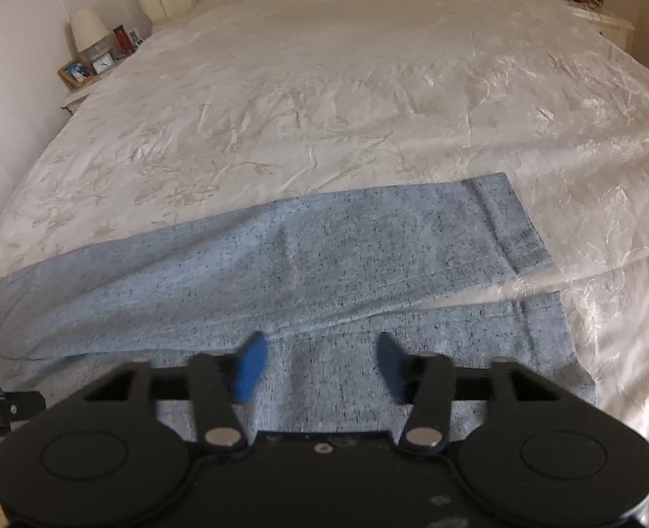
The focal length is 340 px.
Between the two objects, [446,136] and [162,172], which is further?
[162,172]

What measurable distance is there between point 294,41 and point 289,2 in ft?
1.41

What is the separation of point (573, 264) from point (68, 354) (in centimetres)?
64.8

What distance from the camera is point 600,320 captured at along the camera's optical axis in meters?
0.28

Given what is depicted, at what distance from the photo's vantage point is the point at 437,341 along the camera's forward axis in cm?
31.5

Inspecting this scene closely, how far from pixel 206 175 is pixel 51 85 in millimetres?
1883

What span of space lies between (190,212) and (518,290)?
0.43 metres

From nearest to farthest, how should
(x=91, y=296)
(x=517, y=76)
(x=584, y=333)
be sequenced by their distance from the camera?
(x=584, y=333)
(x=91, y=296)
(x=517, y=76)

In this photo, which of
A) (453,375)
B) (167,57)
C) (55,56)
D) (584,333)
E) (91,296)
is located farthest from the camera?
(55,56)

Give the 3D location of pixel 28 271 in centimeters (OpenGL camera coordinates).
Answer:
(-57.3, -2.0, -49.7)

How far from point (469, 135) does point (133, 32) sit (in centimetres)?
204.6

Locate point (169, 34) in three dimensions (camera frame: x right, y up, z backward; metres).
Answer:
(-0.669, 0.984, -1.163)

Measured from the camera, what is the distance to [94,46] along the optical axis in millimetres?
1429

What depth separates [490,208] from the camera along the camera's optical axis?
385mm

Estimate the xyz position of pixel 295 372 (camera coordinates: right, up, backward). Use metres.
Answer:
(-0.027, -0.103, -0.319)

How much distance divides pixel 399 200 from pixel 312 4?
1.01 m

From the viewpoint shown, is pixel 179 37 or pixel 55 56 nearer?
pixel 179 37

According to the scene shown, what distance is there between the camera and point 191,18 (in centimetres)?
123.2

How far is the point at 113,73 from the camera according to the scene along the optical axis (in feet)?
3.52

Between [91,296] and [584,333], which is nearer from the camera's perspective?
[584,333]

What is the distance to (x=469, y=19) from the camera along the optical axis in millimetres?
746

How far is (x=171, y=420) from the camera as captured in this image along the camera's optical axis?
0.28m

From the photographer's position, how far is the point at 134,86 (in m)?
0.90
